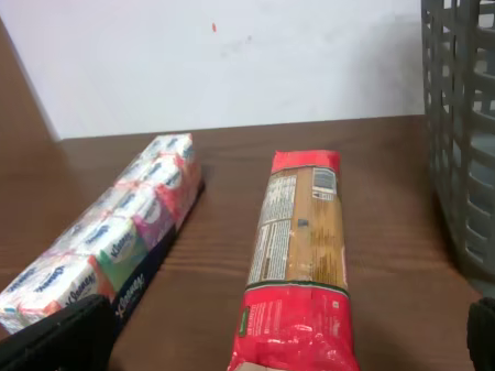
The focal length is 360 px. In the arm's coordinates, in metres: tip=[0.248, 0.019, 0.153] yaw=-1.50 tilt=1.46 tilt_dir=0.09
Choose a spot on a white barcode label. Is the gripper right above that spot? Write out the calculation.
White barcode label: at (325, 176)
Where the gripper would land: below the picture
Error right in the picture ≈ 0.023 m
Error up in the picture ≈ 0.299 m
Picture right, in the arm's axes = (cos(yaw), sin(yaw)) = (cos(-1.50), sin(-1.50)) = (0.071, -0.997)
Picture up, in the arm's axes = (-sin(yaw), cos(yaw)) = (0.997, 0.071)
Move = error right × picture right + error up × picture up = 0.023 × (0.071, -0.997) + 0.299 × (0.997, 0.071) = (0.300, -0.002) m
Target = tip + move = (0.248, 0.019) + (0.300, -0.002) = (0.548, 0.017) m
Length of the move = √(0.300² + (-0.002)²) = 0.300 m
Lined up (within 0.02 m)? 0.300 ≥ 0.02, so no
